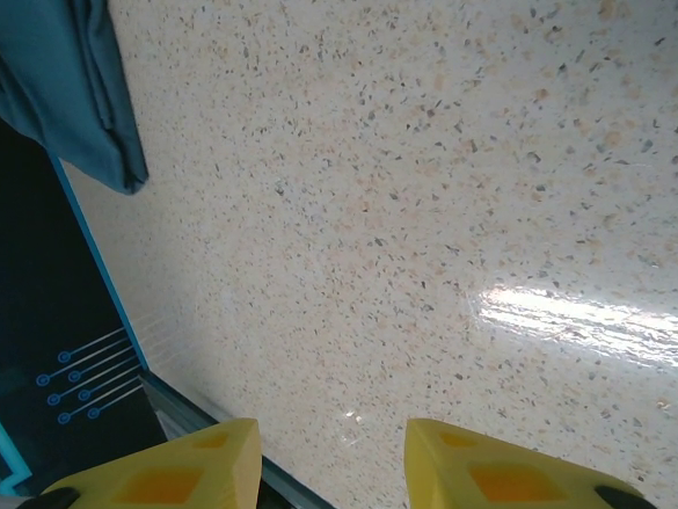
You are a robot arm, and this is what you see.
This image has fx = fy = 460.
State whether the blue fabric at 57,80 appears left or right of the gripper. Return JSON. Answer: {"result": "left"}
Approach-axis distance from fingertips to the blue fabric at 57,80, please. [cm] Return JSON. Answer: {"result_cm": 33.1}
